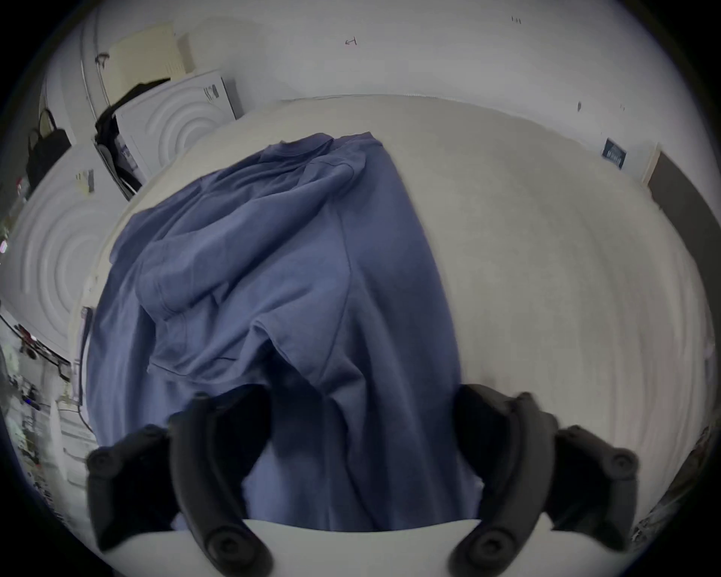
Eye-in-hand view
Input: Checking: how far is the spot at (391, 295) from the spot at (446, 334)?
A. 2cm
B. 4cm
C. 12cm
D. 7cm
Output: B
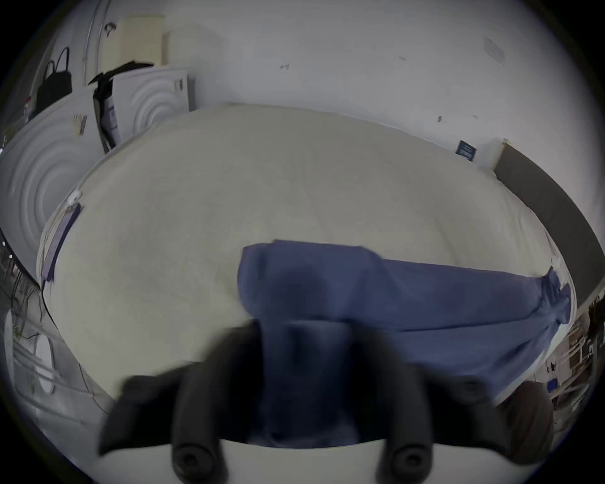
Input: Checking: how far is the spot at (348, 137) from the spot at (376, 215)?
A. 31cm
B. 16cm
Output: A
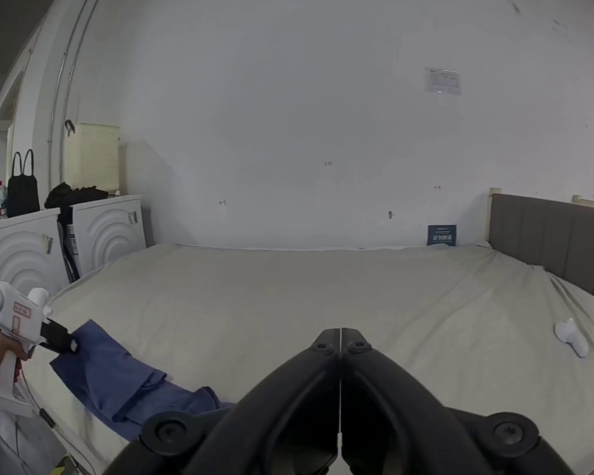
Input: Checking: how far is the spot at (270, 157) from the spot at (386, 25)?
A. 185cm
B. 108cm
Output: B
